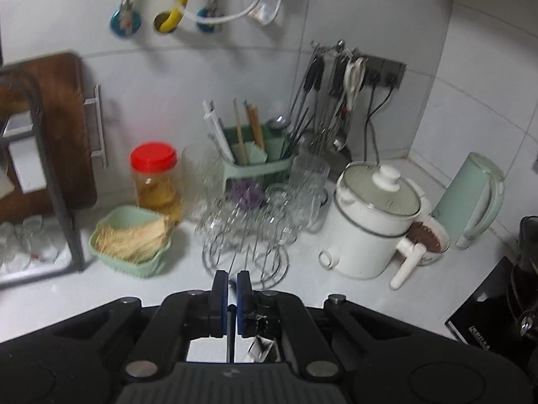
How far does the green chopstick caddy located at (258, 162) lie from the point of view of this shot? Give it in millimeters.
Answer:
Approximately 646 millimeters.
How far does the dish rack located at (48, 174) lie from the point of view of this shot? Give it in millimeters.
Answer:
Approximately 401 millimeters.
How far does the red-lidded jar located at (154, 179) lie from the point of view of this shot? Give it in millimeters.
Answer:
Approximately 577 millimeters.
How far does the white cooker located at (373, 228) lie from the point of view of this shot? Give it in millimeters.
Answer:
Approximately 504 millimeters.
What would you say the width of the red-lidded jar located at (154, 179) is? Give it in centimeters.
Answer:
Approximately 8.4 centimeters.
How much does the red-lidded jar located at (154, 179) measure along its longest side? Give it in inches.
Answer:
Looks like 5.6 inches.
